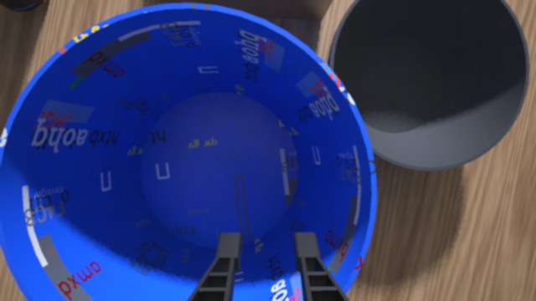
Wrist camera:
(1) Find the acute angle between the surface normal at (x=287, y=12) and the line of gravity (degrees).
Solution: 90
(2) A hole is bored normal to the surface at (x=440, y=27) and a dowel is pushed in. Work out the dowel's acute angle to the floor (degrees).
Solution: 37
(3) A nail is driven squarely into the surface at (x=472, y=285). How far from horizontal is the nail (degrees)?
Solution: 90
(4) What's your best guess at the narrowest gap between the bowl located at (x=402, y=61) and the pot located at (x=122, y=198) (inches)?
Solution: 0.9
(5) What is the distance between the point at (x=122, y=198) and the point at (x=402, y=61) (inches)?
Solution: 11.7
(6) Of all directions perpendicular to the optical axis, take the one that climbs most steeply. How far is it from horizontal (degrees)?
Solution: 3
